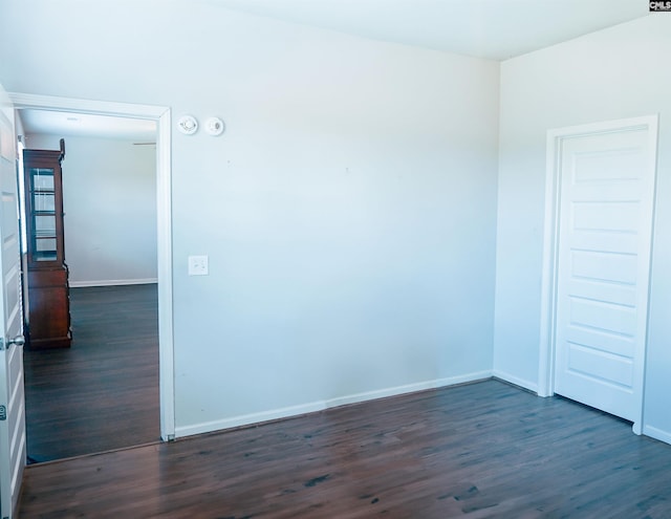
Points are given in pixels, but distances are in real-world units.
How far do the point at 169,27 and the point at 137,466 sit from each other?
2590 millimetres

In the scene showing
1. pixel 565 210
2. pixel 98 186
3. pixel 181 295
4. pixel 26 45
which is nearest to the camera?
pixel 26 45

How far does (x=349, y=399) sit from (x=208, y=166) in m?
2.00

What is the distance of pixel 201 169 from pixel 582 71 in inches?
109

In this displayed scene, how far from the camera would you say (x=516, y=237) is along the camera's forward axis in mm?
4402

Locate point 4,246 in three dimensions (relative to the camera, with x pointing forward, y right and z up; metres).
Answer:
(2.32, -1.46, 0.06)

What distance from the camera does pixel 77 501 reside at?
266cm

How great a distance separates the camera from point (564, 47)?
3.90 m

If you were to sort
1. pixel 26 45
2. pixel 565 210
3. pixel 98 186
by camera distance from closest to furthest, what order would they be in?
pixel 26 45 → pixel 565 210 → pixel 98 186

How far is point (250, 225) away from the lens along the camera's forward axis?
351cm

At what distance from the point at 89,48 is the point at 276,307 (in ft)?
6.33

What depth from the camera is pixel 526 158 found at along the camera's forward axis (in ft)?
14.0

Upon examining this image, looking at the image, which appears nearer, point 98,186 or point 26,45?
point 26,45

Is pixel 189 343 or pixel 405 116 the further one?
pixel 405 116

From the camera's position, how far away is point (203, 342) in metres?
3.42

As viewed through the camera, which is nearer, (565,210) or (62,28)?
(62,28)

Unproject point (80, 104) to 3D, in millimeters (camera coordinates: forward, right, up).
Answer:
(2984, -1447, 879)

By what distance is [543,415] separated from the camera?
3830 mm

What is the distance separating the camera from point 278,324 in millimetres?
3658

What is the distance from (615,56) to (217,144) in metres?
2.73

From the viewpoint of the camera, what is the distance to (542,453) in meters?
3.24

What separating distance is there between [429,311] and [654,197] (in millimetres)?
1787

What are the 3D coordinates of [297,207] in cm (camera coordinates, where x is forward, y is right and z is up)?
(366, -27, 36)
